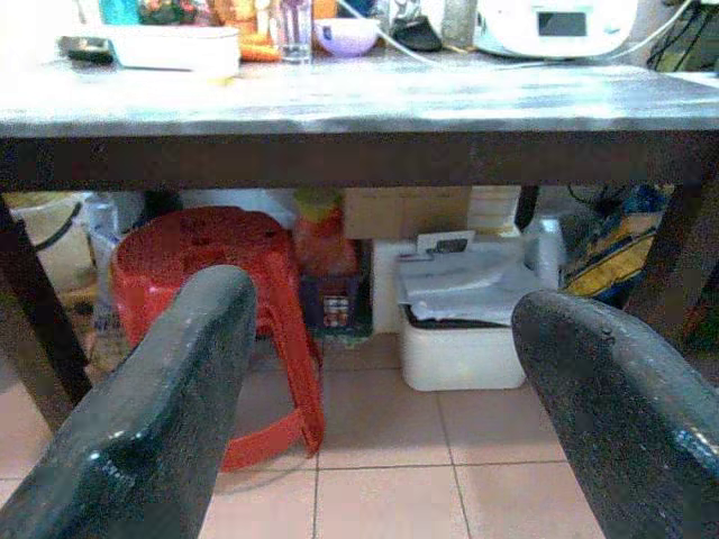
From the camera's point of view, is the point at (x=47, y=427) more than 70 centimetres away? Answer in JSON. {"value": true}
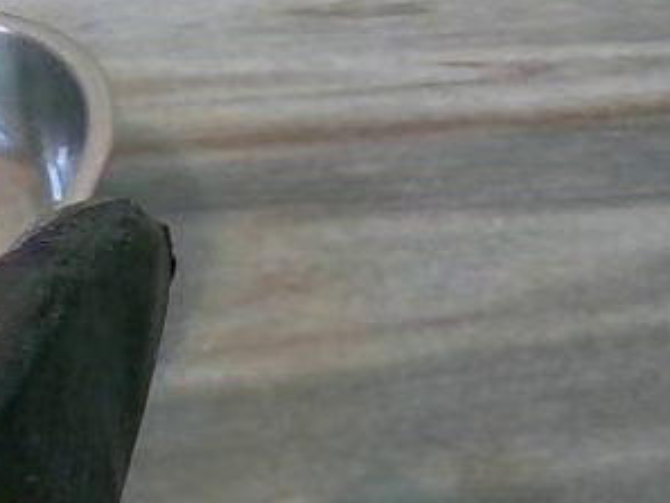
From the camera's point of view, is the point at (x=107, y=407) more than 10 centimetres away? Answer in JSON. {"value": false}
